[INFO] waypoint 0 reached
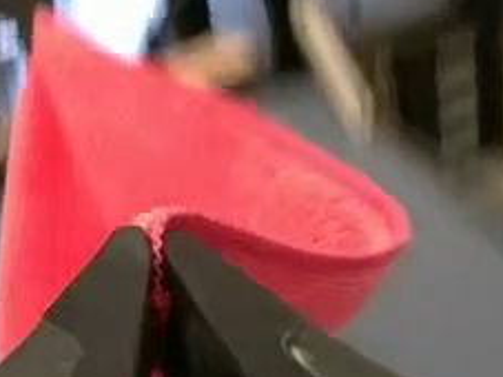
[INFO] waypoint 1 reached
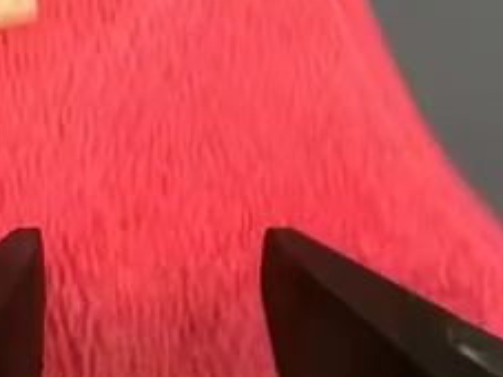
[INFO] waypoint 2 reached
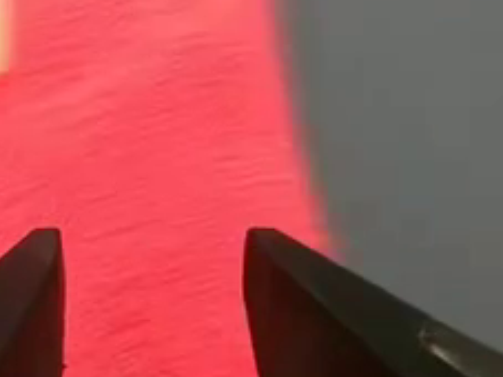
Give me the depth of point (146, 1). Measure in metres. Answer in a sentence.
The distance from the camera to point (146, 1) is 0.178 m.
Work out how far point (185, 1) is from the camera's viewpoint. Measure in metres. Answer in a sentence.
In camera coordinates, point (185, 1) has a depth of 0.179 m.
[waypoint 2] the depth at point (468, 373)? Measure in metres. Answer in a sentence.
Point (468, 373) lies at roughly 0.071 m from the camera.
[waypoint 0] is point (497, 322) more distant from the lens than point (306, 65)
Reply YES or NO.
NO
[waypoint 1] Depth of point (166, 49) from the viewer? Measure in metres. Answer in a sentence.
The depth of point (166, 49) is 0.138 m.
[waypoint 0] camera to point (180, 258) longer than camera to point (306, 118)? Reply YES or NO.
NO
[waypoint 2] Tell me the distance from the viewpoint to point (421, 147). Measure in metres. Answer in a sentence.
The camera's distance to point (421, 147) comes out to 0.171 m.
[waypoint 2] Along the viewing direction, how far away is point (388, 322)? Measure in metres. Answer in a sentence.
Along the camera's viewing axis, point (388, 322) is 0.080 m out.
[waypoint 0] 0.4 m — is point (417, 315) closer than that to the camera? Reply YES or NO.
NO
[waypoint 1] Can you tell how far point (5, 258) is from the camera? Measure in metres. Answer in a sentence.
From the lens, point (5, 258) is about 0.090 m away.
